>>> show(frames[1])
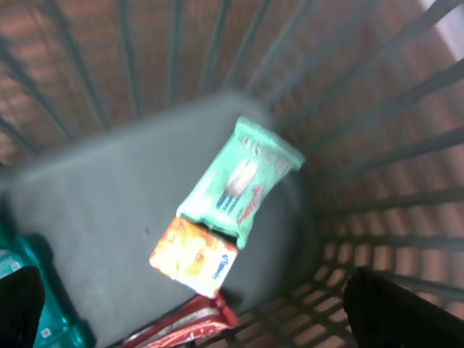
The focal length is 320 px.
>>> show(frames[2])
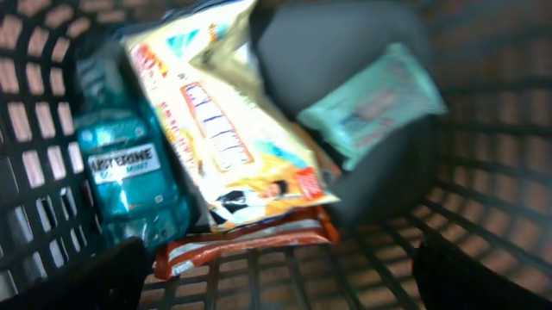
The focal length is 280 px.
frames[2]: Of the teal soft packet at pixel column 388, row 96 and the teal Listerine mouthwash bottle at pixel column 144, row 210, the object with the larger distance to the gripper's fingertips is the teal soft packet.
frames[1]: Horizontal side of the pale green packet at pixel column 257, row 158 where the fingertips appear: left
